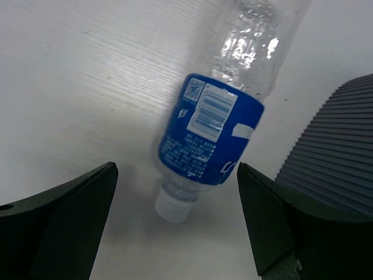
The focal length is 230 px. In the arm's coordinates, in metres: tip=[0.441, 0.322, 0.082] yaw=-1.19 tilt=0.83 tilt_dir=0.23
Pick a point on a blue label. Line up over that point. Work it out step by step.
Blue label: pixel (210, 141)
Where the gripper would land: (175, 166)
Error right in the image ≈ 0.023 m
Error up in the image ≈ 0.019 m
Image right, in the arm's axes = (cos(yaw), sin(yaw)) = (cos(-1.19), sin(-1.19)) = (0.372, -0.928)
Image up, in the arm's axes = (-sin(yaw), cos(yaw)) = (0.928, 0.372)
Move = error right × image right + error up × image up = 0.023 × (0.372, -0.928) + 0.019 × (0.928, 0.372) = (0.026, -0.014) m
Target = tip + move = (0.441, 0.322) + (0.026, -0.014) = (0.467, 0.308) m
Distance to move = √(0.026² + (-0.014)²) = 0.030 m
Lined up before moving (within 0.02 m)? 0.030 ≥ 0.02, so no
